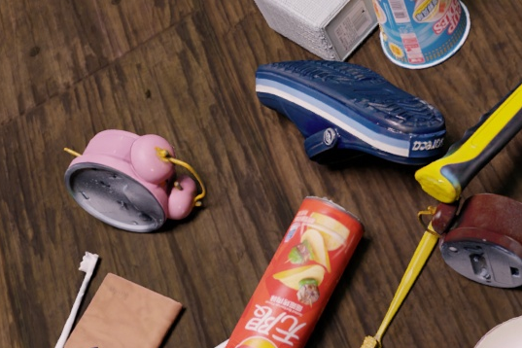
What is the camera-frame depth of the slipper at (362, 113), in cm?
90.4
